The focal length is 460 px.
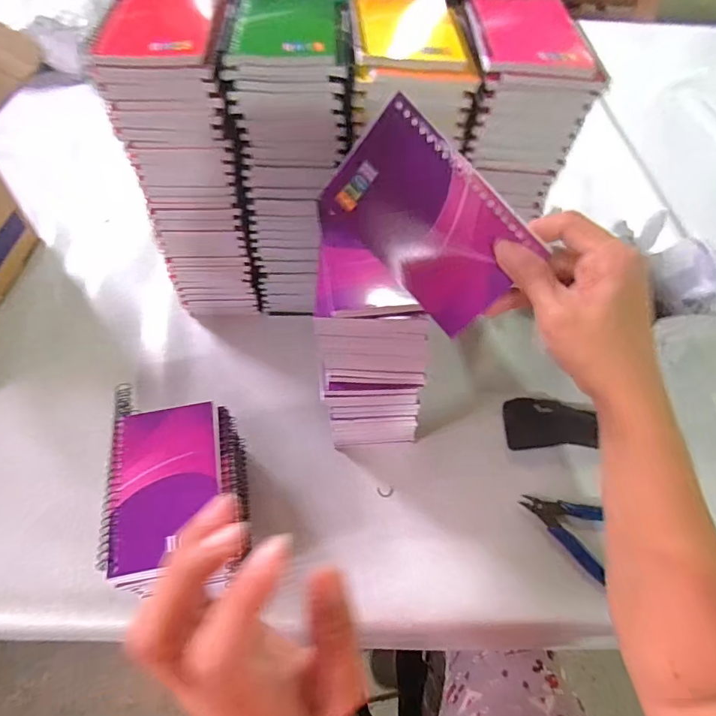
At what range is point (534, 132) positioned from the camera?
401 mm

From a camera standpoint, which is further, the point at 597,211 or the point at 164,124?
the point at 597,211

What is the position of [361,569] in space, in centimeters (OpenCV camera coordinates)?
(0.3, 19.1, 40.8)

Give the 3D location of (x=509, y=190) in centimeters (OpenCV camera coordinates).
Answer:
(13.9, -15.4, 44.0)

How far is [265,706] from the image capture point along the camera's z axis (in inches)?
6.35

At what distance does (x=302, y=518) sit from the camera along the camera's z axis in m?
0.428

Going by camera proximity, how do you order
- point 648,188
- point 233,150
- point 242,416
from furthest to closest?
1. point 648,188
2. point 242,416
3. point 233,150

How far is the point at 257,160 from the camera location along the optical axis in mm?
413

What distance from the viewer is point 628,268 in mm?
260

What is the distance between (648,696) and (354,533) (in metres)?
0.236

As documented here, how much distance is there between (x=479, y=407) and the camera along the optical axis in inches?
20.12

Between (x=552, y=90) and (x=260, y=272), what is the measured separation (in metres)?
0.312

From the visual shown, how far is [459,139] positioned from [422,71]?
5.9cm

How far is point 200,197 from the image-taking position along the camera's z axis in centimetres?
43.8

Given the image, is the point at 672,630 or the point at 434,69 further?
the point at 434,69

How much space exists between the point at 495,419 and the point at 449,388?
0.063 meters

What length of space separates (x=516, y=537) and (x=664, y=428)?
20.8 centimetres

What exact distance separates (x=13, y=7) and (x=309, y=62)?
2.487ft

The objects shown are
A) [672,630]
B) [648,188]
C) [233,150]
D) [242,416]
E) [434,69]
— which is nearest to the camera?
[672,630]

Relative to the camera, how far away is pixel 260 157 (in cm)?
41.2

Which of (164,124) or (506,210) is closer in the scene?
(506,210)

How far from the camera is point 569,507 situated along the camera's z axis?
0.437m

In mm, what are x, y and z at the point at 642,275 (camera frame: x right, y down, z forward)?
(155, -45, 261)
